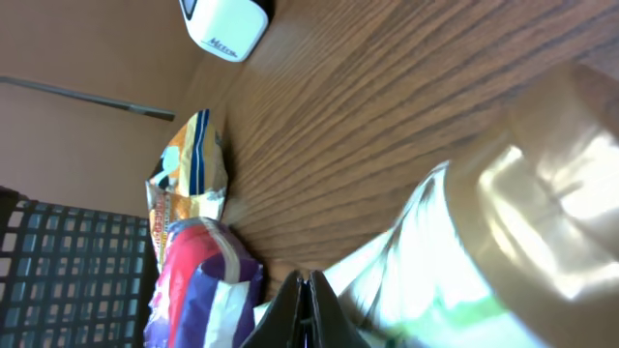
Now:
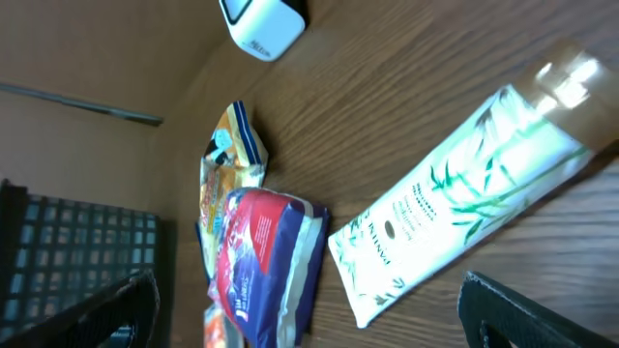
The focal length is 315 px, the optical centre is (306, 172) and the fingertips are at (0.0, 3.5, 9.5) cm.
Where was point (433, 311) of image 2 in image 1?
out of view
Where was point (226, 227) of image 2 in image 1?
[161, 269]
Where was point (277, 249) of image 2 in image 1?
[184, 323]
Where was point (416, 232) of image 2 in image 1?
out of view
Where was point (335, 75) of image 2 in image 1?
[288, 85]
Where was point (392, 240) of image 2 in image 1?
out of view
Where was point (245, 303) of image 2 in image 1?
out of view
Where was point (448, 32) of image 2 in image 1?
[409, 30]
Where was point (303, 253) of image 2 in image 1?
[222, 327]
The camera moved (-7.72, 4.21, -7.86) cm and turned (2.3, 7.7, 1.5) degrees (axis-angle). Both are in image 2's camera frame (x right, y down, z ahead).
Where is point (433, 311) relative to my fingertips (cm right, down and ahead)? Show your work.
Same point in image 1: out of view, so can't triangulate
Depth by eye ≈ 20.4 cm
Right of the camera = (x - centre x) × depth / focal length = (433 - 306) × 20.4 / 315 = 8.2 cm
Down from the camera = (y - centre y) × depth / focal length = (311 - 172) × 20.4 / 315 = 9.0 cm
From the fingertips = (right, down, depth) - fingertips = (8.2, 9.0, 20.4) - (0.0, 3.5, 9.5) = (8.2, 5.5, 10.9) cm
Would closing now pinch that exact spot? no
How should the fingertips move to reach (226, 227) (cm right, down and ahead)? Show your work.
Same point in image 1: (161, 269)
Lens distortion: small
With the camera's turn undone = (161, 269) rotated by (-2.3, -7.7, -1.5) degrees = (106, 296)
Shift in x = 106 - 226 = -120 px
Pixels from centre = 106 - 306 = -200 px
Depth = (focal length × move right - pixels from centre × move ahead) / shift = (315 × (-7.72) - (-200) × (-7.86)) / (-120) = (-2431.8 - 1572) / (-120) = -4003.8 / (-120) = 33.4 cm
Right of the camera = (x - centre x) × depth / focal length = (226 - 306) × 33.4 / 315 = -8.5 cm
Down from the camera = (y - centre y) × depth / focal length = (227 - 172) × 33.4 / 315 = 5.8 cm
From the fingertips = (right, down, depth) - fingertips = (-8.5, 5.8, 33.4) - (0.0, 3.5, 9.5) = (-8.5, 2.3, 23.9) cm
Would closing now pinch that exact spot? no
